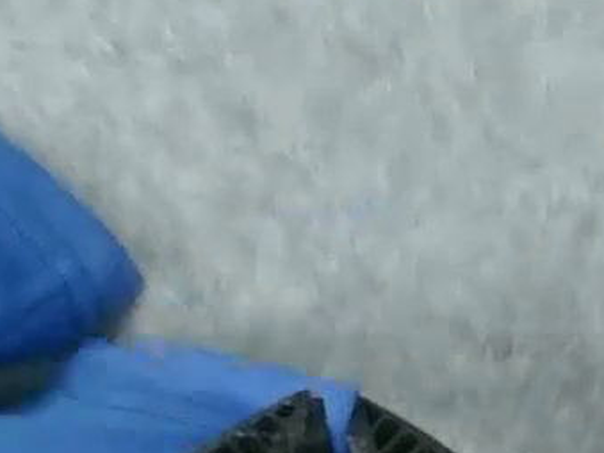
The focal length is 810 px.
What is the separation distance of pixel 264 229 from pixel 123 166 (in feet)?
0.121

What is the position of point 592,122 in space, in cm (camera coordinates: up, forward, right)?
(2.7, 20.2, 7.3)

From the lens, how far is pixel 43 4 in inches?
8.25

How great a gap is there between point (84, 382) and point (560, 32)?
0.142m

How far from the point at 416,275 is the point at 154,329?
65 millimetres

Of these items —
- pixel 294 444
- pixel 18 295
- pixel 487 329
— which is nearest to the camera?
pixel 294 444

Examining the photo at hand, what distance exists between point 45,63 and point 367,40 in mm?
78

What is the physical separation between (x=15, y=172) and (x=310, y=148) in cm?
6.7

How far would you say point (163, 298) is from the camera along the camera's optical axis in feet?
0.650

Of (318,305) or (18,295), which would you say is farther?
(318,305)

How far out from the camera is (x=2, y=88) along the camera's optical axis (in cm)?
20.7

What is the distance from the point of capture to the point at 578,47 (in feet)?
0.673

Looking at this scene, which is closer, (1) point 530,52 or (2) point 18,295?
(2) point 18,295

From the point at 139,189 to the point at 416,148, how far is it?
0.224 ft

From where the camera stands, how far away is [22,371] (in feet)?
0.591

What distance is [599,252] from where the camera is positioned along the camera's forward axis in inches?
7.77

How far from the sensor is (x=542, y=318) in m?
0.195

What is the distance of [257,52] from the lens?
0.207 metres

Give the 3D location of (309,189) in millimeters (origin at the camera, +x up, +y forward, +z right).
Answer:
(9, 201, 2)

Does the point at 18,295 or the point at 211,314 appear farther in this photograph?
the point at 211,314

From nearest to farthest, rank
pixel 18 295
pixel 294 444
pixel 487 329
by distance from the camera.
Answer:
1. pixel 294 444
2. pixel 18 295
3. pixel 487 329

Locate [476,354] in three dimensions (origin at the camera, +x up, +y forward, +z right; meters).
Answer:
(-0.031, 0.195, 0.043)

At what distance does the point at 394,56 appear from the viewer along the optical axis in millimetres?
206
